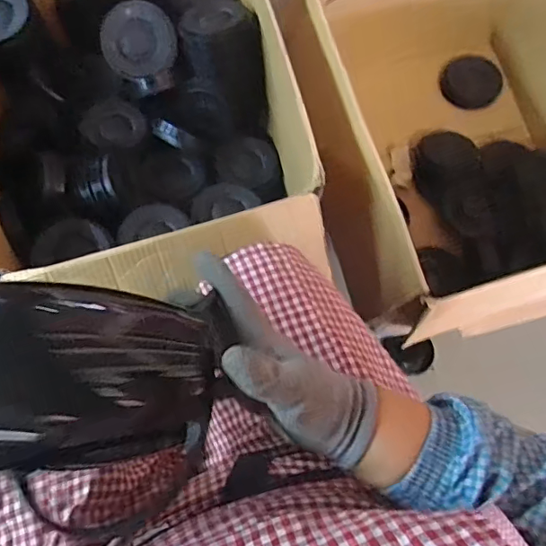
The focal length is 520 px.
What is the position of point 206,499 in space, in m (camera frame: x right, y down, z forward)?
(-0.056, 0.184, 0.417)

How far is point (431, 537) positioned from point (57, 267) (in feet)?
1.71

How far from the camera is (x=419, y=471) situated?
33.9 centimetres

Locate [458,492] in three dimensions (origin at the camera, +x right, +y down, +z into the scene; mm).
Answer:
(114, 137, 332)

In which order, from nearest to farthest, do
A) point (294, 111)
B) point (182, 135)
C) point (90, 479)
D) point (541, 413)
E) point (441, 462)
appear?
point (441, 462) → point (90, 479) → point (294, 111) → point (182, 135) → point (541, 413)

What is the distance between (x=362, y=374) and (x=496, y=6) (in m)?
0.97

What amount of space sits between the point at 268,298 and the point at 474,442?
0.23 meters

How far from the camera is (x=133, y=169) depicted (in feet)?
2.81

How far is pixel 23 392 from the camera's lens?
13.17 inches

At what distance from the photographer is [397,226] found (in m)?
0.72

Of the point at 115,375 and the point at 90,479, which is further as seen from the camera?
the point at 90,479

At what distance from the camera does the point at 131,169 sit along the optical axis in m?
0.86

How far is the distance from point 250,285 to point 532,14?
90.9cm

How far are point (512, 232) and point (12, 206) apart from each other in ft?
2.92

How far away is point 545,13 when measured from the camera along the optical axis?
1.03m

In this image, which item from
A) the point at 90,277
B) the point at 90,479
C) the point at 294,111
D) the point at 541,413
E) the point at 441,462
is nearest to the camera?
the point at 441,462

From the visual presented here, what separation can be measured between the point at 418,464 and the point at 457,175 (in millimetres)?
824

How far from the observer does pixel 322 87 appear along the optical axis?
92.0 centimetres

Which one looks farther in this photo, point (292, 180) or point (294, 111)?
point (292, 180)

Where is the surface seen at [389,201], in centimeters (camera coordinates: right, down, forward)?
(15.6, -9.8, 72.2)

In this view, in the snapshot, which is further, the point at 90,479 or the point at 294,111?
the point at 294,111

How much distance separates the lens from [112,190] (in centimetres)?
78.2

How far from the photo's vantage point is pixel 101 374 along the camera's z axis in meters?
0.36
